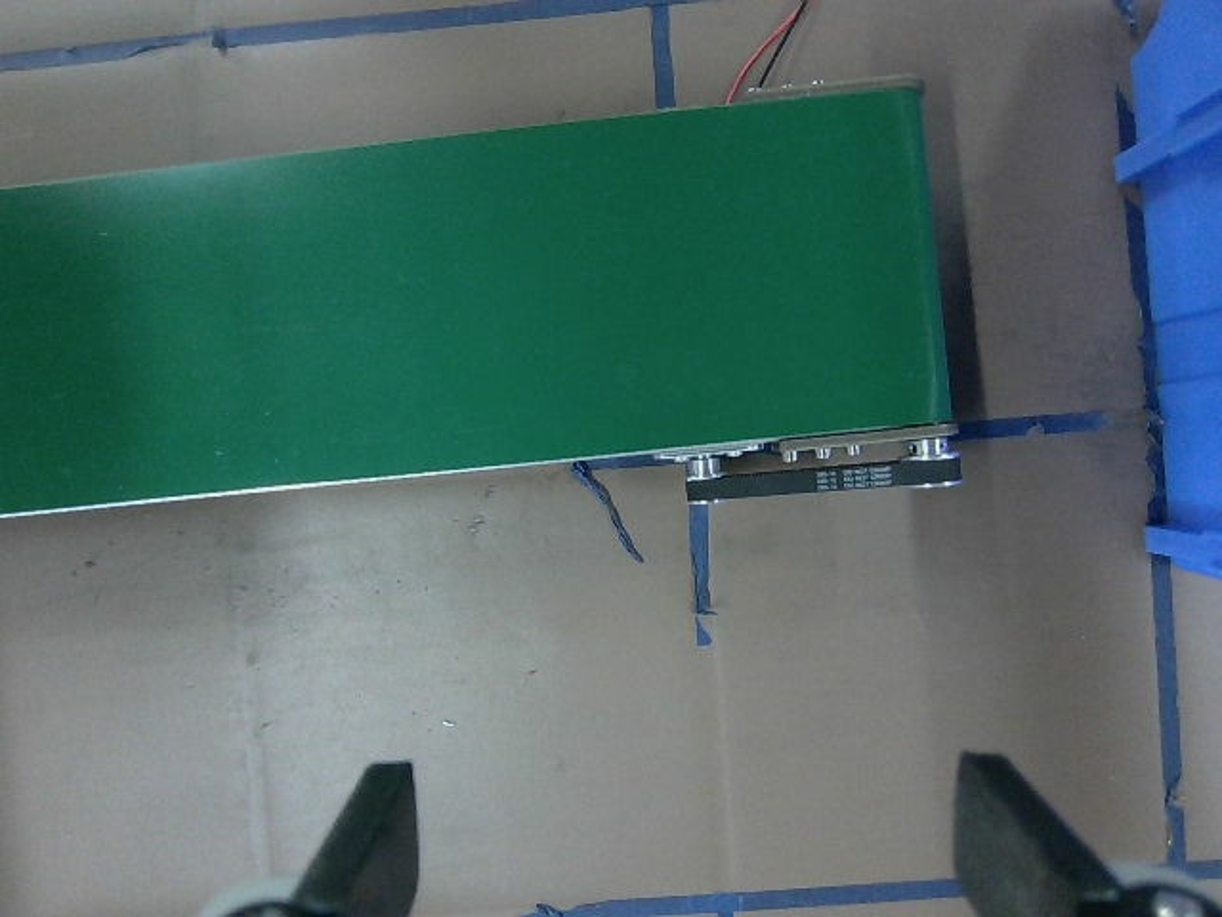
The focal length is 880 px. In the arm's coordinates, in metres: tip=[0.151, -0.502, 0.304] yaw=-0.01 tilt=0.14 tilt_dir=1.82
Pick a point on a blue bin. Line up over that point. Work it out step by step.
Blue bin: at (1173, 161)
Spot straight below the gripper: (663, 595)
Offset right in the picture: about 0.240 m
Offset up in the picture: about 0.202 m
Picture right, in the arm's axes = (cos(yaw), sin(yaw)) = (cos(-0.01), sin(-0.01)) = (1.000, -0.010)
Picture up, in the arm's axes = (-sin(yaw), cos(yaw)) = (0.010, 1.000)
Move = offset right * picture right + offset up * picture up = 0.240 * (1.000, -0.010) + 0.202 * (0.010, 1.000) = (0.242, 0.200) m
Goal = tip + move = (0.151, -0.502) + (0.242, 0.200) = (0.393, -0.302) m
Length of the move = sqrt(0.242^2 + 0.200^2) = 0.314 m
Already lined up (within 0.02 m)? 0.314 >= 0.02, so no
